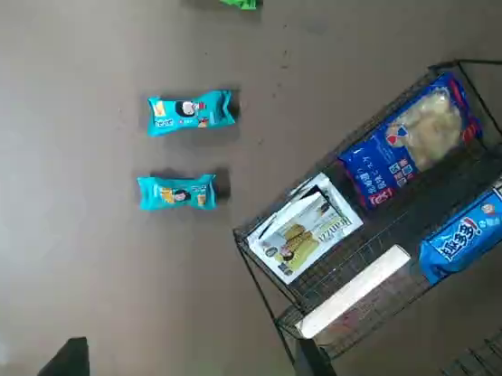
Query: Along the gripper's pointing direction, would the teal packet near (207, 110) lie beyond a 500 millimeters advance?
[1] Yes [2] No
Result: [2] No
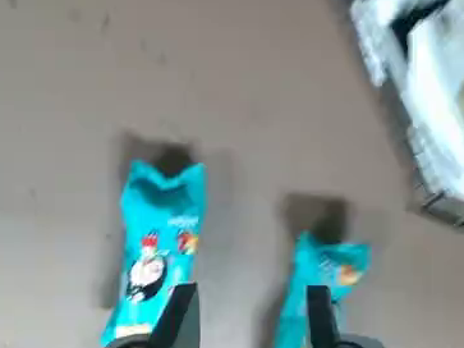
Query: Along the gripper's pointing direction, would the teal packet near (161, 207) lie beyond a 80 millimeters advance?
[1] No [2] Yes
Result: [2] Yes
